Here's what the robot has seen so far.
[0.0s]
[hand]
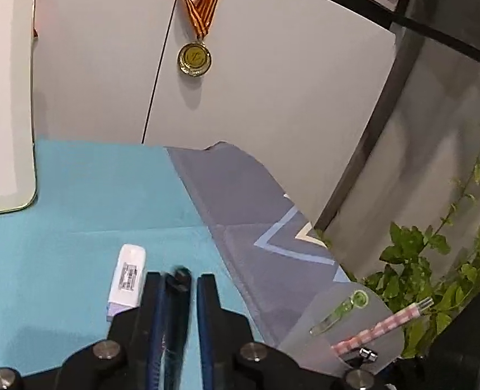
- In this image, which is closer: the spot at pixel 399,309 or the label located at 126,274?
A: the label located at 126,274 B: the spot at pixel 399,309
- A
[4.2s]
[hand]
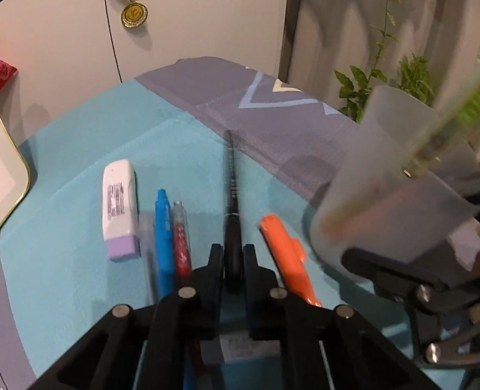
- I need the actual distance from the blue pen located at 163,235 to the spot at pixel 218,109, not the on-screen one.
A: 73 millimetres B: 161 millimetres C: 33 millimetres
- B
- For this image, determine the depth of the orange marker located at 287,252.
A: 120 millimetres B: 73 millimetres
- A
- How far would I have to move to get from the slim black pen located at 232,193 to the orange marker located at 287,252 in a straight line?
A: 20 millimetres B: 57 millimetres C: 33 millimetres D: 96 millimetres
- B
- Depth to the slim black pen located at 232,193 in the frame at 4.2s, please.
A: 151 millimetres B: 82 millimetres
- A
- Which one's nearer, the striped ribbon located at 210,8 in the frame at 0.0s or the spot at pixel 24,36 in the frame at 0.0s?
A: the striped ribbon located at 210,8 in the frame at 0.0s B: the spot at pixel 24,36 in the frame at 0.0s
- B
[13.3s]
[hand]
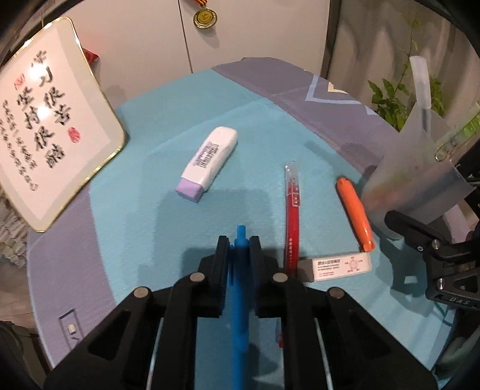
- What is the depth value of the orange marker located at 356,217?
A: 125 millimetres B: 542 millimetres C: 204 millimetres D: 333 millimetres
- A
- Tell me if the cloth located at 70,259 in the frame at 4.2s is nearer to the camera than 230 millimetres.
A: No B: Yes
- B
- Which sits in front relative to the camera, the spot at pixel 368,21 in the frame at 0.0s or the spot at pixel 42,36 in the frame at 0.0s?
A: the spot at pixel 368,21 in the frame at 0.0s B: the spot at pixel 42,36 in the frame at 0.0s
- B
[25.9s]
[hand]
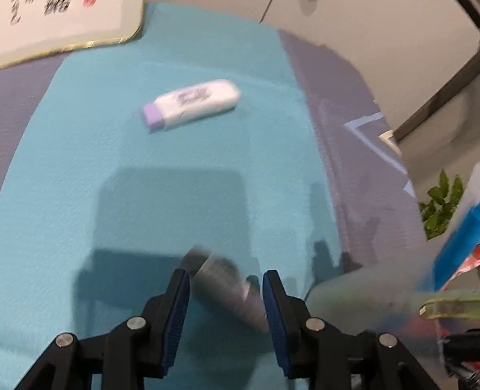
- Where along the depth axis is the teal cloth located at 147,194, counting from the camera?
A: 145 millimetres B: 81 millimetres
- A
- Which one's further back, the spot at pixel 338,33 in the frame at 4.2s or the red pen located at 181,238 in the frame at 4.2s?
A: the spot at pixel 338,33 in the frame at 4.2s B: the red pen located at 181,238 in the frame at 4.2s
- A
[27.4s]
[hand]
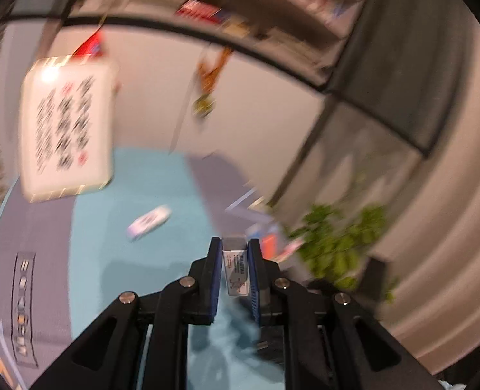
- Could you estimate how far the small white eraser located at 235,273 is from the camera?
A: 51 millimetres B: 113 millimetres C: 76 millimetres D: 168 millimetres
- B
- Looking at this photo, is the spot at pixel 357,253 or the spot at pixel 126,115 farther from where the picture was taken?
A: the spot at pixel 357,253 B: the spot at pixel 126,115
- A
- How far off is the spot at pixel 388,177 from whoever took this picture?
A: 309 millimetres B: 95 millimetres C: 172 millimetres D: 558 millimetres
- D
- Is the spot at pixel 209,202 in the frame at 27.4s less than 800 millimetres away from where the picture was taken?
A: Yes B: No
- A
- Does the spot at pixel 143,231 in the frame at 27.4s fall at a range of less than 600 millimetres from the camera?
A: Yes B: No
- A
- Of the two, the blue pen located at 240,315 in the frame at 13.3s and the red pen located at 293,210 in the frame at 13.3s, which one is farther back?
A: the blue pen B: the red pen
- B
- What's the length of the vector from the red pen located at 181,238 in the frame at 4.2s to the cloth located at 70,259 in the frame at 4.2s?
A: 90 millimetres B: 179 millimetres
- A
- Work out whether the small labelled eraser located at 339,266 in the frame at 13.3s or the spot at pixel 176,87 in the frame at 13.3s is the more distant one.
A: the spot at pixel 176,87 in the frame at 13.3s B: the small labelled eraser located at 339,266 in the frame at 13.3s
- A
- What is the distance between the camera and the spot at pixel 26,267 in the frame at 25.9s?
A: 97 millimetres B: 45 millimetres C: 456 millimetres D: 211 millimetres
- A
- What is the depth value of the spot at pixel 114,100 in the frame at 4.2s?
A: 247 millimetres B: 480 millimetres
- A
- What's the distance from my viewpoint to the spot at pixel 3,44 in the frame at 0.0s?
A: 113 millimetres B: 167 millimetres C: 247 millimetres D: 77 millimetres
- C
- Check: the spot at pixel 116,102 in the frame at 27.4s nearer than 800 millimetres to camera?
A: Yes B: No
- A
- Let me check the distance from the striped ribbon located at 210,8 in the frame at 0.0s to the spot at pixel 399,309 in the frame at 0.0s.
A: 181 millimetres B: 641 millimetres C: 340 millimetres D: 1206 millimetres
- B
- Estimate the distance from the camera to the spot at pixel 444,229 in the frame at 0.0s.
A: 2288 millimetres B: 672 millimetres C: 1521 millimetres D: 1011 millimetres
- B
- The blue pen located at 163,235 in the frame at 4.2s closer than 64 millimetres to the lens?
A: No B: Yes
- A
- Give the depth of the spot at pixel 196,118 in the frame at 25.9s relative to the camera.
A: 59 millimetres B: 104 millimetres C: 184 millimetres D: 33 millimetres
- C
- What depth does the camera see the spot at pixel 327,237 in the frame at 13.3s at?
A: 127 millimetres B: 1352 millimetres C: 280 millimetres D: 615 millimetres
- A
